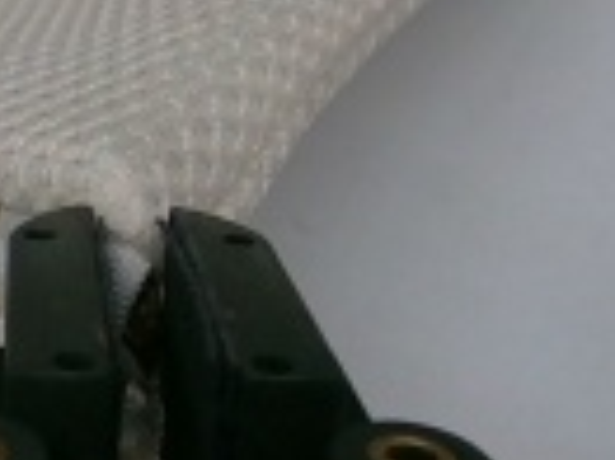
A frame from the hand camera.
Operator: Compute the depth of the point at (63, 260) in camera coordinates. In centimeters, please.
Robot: 9.2 centimeters
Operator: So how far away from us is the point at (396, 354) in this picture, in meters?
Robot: 0.170 meters
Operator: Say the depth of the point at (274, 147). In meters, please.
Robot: 0.132 meters
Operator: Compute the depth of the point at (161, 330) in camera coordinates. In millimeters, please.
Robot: 99 millimeters
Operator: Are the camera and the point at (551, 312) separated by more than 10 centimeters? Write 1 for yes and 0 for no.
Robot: 1
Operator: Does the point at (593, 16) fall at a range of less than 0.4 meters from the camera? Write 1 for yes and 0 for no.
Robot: 1
